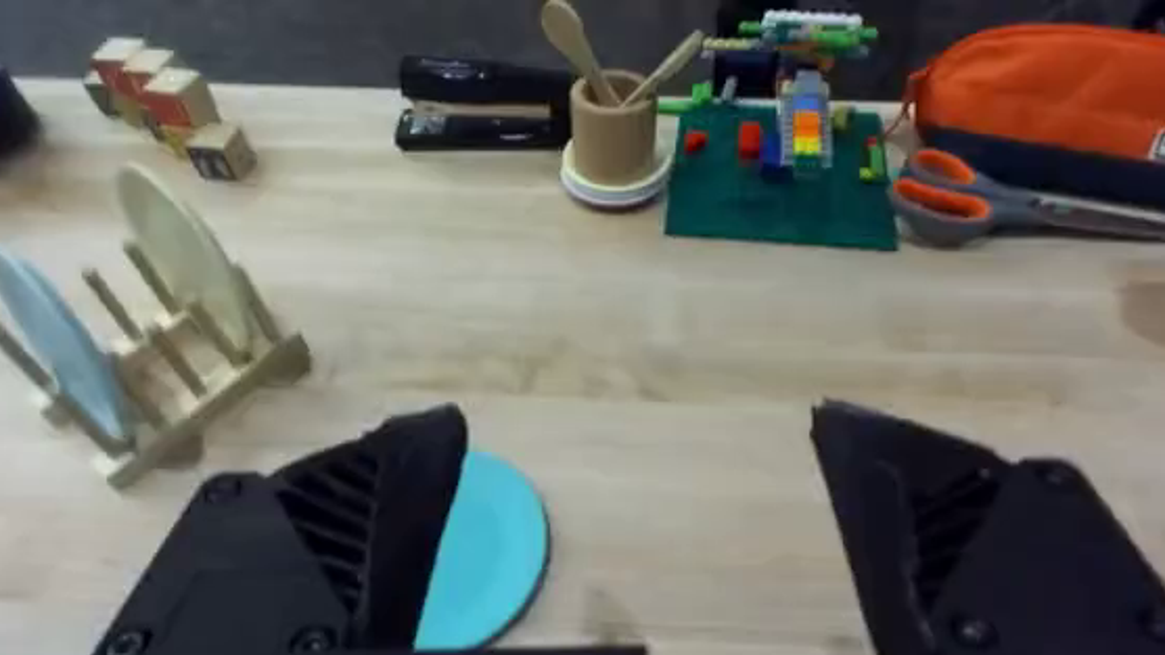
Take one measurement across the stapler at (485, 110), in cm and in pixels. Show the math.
Actual span: about 6.3 cm
Edge pixels: (485, 61), (485, 149)
Span in the image = 149 - 61 = 88 px
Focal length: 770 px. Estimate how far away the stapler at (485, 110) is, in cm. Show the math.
Distance = focal length * actual span / span in the image = 770 * 6.3 / 88 = 55.1 cm
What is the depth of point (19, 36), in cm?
202.8
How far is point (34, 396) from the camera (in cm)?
44.1
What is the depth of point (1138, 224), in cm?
51.8
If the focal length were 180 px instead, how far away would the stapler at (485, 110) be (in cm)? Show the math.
Distance = focal length * actual span / span in the image = 180 * 6.3 / 88 = 12.9 cm
